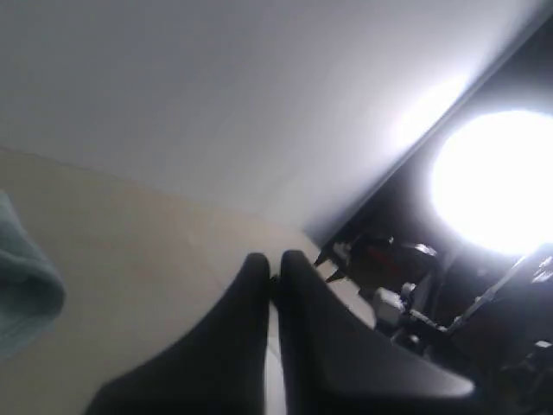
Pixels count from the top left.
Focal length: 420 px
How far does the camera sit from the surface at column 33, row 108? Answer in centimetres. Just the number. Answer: 74.8
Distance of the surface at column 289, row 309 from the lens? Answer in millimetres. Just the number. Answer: 96
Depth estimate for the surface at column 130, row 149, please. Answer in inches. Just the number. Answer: 38.0
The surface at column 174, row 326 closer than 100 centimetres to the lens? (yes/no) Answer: Yes.
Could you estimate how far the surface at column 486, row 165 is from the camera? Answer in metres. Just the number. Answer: 1.675
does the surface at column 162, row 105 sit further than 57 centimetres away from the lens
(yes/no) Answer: Yes.
